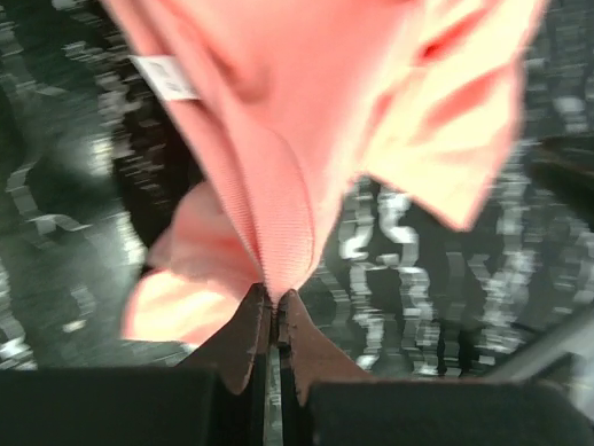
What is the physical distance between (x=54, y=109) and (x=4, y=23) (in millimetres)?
40

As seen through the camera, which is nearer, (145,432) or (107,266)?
(145,432)

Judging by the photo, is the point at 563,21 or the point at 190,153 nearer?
the point at 190,153

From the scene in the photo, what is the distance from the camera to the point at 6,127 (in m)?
0.202

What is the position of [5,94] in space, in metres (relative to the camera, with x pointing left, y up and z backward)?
(0.133, 0.058, -0.200)

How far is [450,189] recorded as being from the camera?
34.1 cm

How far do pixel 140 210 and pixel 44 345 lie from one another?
88 mm

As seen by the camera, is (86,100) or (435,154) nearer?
(86,100)

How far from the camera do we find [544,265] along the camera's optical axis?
0.458 meters

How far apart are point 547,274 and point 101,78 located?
449 mm

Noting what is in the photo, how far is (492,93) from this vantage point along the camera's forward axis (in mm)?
304

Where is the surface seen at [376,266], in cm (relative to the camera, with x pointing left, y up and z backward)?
(-6.0, -3.3, -33.9)

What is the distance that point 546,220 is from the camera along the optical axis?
442 mm

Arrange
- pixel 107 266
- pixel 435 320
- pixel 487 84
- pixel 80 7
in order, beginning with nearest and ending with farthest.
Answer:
pixel 80 7 → pixel 107 266 → pixel 487 84 → pixel 435 320

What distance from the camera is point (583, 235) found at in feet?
1.589

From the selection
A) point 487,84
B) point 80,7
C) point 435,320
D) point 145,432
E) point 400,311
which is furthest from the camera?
point 435,320

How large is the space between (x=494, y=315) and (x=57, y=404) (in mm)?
459

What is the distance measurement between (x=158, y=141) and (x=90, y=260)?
0.240ft

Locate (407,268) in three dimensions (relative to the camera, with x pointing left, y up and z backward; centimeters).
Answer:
(-8.8, -3.7, -35.6)

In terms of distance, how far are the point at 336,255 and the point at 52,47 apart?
0.208 metres

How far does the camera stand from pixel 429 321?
384mm

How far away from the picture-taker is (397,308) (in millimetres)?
360

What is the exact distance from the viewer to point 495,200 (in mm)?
395
